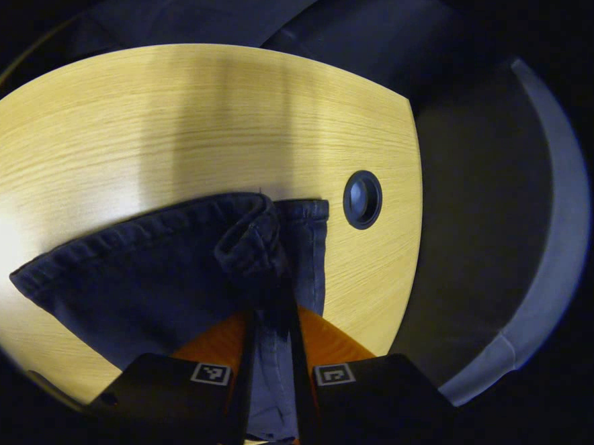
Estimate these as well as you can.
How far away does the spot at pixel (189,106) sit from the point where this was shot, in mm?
127 mm
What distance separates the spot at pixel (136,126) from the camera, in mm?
107 mm
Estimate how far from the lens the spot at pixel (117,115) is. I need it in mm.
96 mm
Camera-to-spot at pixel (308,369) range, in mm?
67 mm
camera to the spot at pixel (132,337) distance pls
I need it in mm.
98 mm
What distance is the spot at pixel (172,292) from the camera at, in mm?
122 mm
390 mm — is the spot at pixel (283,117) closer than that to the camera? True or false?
True
